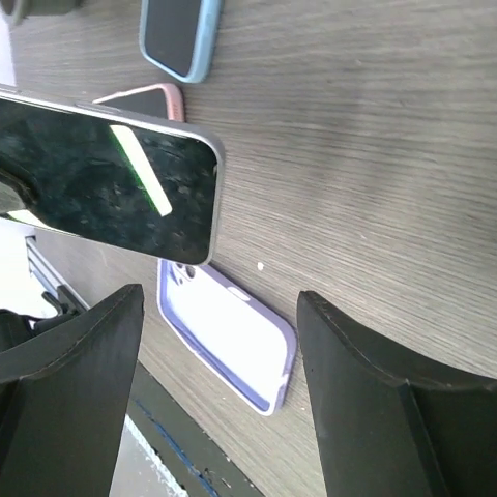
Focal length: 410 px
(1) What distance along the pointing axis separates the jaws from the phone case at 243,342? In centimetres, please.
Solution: 5.3 cm
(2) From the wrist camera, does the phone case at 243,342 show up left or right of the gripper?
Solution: right
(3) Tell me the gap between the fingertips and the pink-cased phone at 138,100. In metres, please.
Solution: 0.231 m
